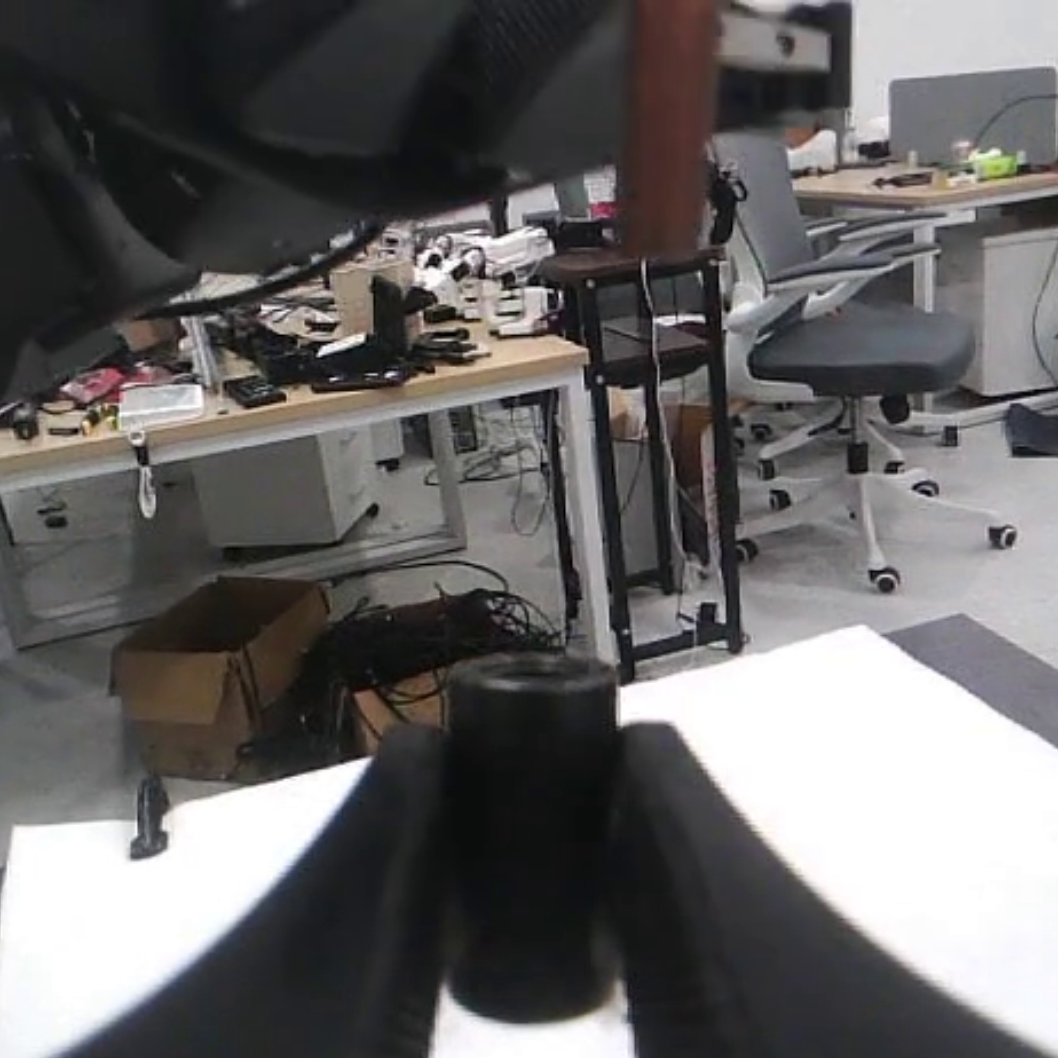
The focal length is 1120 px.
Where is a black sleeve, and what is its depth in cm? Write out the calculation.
Location: (530, 791)
Edge pixels: (532, 653), (532, 1022)
Apparent span = 1022 - 653 = 369 px
Physical span ~ 3.4 cm
Distance = focal length * physical span / apparent span = 1120 * 3.4 / 369 = 10.3 cm
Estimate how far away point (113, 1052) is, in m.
0.06
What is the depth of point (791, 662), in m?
0.80
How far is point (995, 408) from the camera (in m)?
3.50
